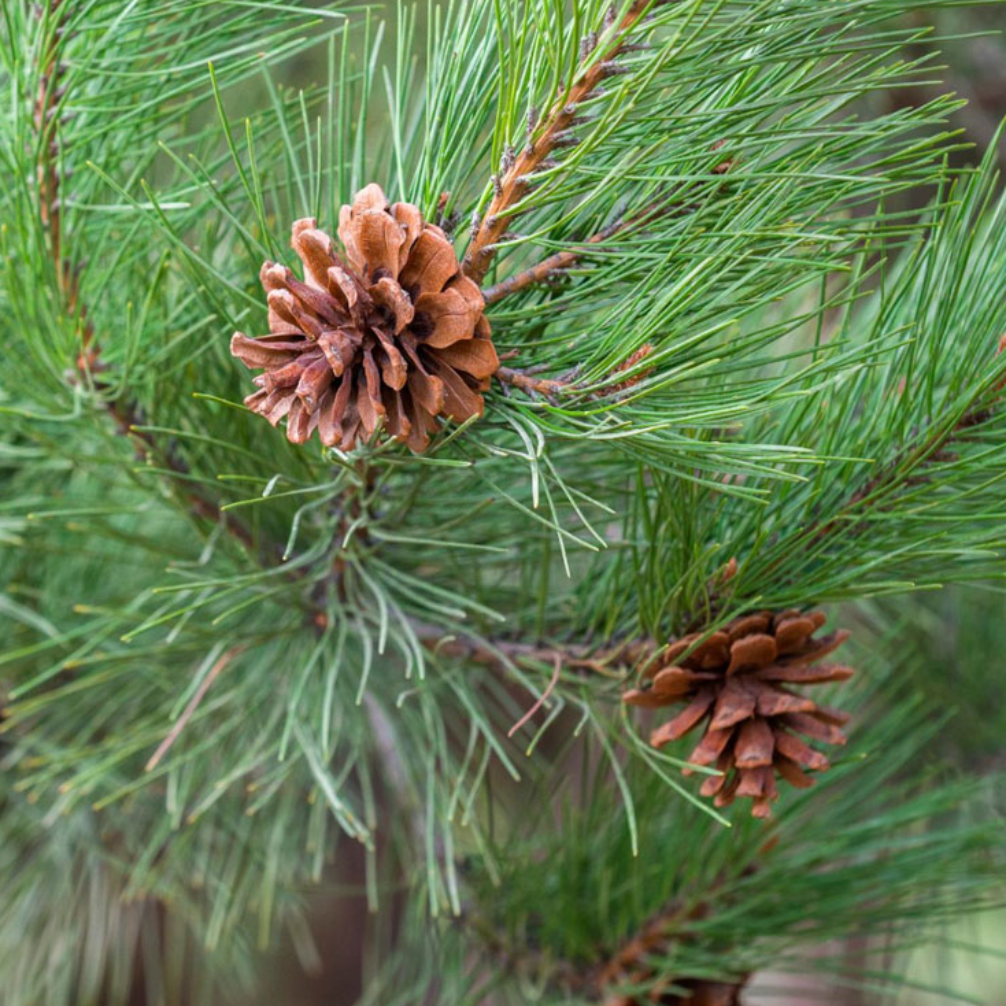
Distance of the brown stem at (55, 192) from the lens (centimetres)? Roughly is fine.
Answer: ~44 centimetres
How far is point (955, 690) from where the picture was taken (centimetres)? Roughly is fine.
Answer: ~56 centimetres
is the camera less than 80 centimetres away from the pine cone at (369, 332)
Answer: yes
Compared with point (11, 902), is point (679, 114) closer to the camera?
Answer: yes
